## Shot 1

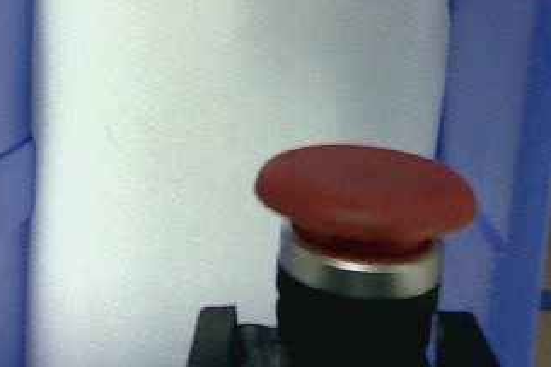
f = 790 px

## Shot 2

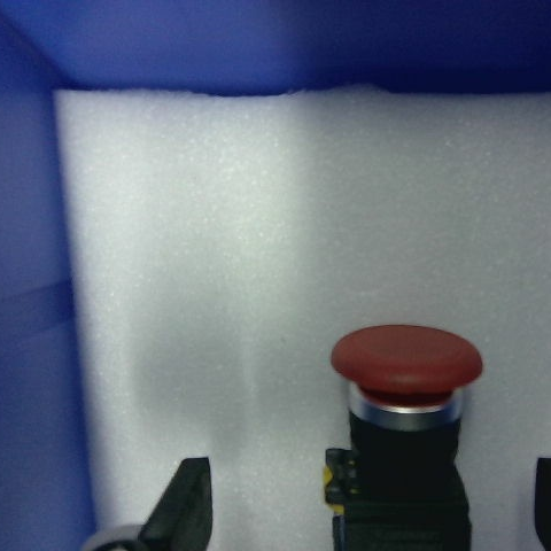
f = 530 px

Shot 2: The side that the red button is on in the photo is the right.
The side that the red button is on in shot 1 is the right.
